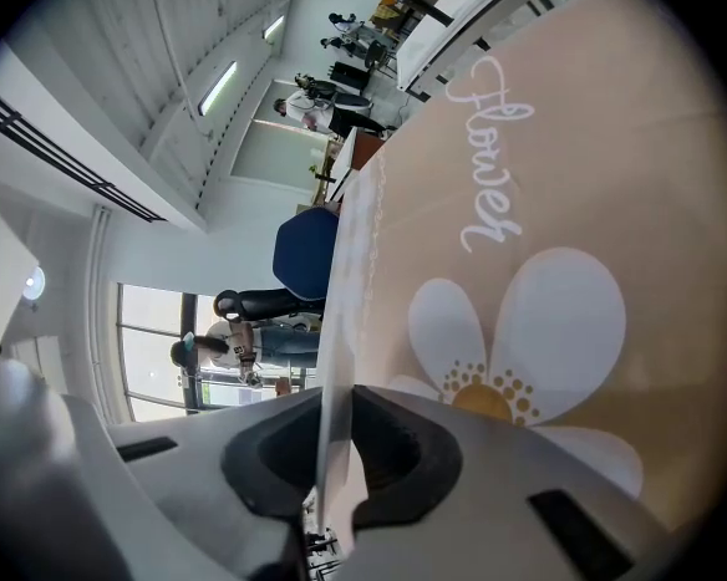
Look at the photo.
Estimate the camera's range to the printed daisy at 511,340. 0.079 m.
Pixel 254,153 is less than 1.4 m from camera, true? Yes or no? No.
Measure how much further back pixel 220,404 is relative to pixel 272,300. 1.944 m.
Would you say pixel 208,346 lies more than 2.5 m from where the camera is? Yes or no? No.
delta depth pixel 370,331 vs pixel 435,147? 0.072 m.
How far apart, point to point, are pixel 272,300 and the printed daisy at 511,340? 1.069 m.
